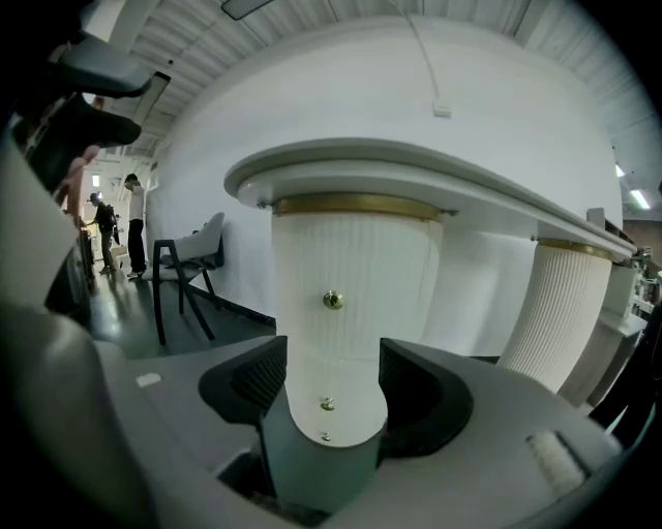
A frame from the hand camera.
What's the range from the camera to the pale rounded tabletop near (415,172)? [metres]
0.118 metres
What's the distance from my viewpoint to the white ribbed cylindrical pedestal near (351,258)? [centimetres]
19.5 centimetres
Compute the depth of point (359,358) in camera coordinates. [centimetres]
22.3 centimetres
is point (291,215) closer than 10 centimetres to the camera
no
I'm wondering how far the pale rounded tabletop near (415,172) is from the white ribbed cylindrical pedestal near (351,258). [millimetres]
119 millimetres
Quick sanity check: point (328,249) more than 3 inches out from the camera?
yes
